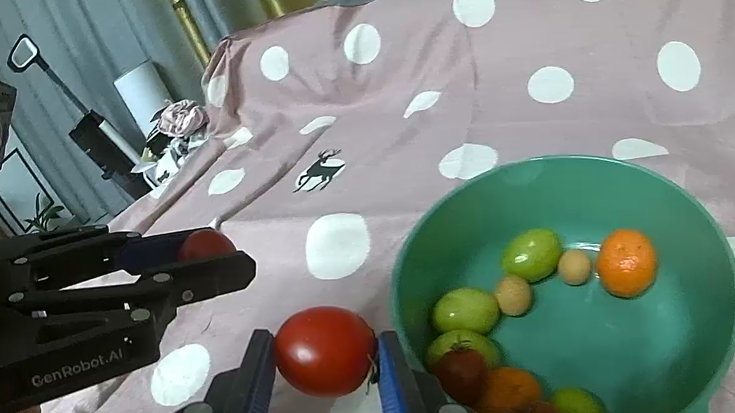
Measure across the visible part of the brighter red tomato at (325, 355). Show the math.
Real span ~ 2.9 cm
Endpoints: (325, 306), (325, 397)
Span in pixels = 397 - 306 = 91 px
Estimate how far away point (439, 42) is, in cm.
51.3
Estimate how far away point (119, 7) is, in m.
1.065
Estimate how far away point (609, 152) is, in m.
0.310
